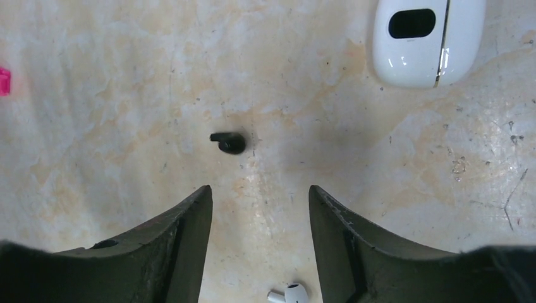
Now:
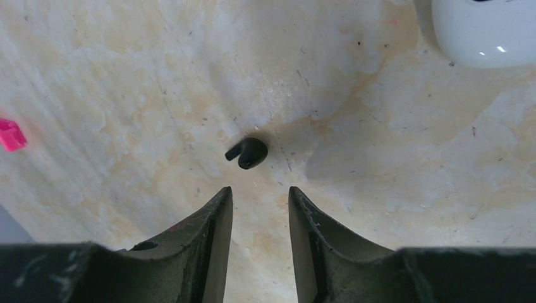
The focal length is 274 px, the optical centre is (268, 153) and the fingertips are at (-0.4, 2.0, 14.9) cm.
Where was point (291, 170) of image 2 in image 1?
[254, 154]
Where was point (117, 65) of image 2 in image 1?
[142, 41]
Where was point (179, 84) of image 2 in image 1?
[188, 66]
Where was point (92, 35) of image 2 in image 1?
[133, 15]
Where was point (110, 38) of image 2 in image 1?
[147, 20]
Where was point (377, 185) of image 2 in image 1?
[318, 176]
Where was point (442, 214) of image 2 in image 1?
[361, 209]
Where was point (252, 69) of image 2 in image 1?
[249, 66]
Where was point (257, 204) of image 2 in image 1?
[214, 186]
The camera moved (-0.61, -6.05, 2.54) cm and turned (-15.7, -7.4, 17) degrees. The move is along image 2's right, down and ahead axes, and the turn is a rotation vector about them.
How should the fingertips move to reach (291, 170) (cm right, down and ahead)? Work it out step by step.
In image 1: (254, 154)
Lens distortion: small
Without the rotation = (254, 154) rotated by (15.7, 7.4, -17) degrees = (279, 77)
Parallax in y = 77 − 170 = -93 px
Pixels from centre = 77 − 153 = -76 px
Depth = (focal length × move down − pixels from centre × move ahead) / parallax = (274 × (-6.05) − (-76) × 2.54) / (-93) = (-1657.7 − (-193.04)) / (-93) = -1464.66 / (-93) = 15.7 cm
Right of the camera = (x − centre x) × depth / focal length = (291 − 268) × 15.7 / 274 = 1.3 cm
Down from the camera = (y − centre y) × depth / focal length = (170 − 153) × 15.7 / 274 = 1.0 cm
From the fingertips = (right, down, depth) − fingertips = (1.3, 1.0, 15.7) − (-0.4, 2.0, 14.9) = (1.7, -1.0, 0.8) cm
Between the fingers? maybe
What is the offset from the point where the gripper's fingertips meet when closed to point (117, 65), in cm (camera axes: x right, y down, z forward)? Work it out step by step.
In image 1: (142, 41)
Lens distortion: small
Without the rotation = (142, 41) rotated by (15.7, 7.4, -17) degrees = (128, -5)
Parallax in y = -5 − 65 = -70 px
Pixels from centre = -5 − 153 = -158 px
Depth = (focal length × move down − pixels from centre × move ahead) / parallax = (274 × (-6.05) − (-158) × 2.54) / (-70) = (-1657.7 − (-401.32)) / (-70) = -1256.38 / (-70) = 17.9 cm
Right of the camera = (x − centre x) × depth / focal length = (117 − 268) × 17.9 / 274 = -9.9 cm
Down from the camera = (y − centre y) × depth / focal length = (65 − 153) × 17.9 / 274 = -5.7 cm
From the fingertips = (right, down, depth) − fingertips = (-9.9, -5.7, 17.9) − (-0.4, 2.0, 14.9) = (-9.5, -7.7, 3.0) cm
Between the fingers? no
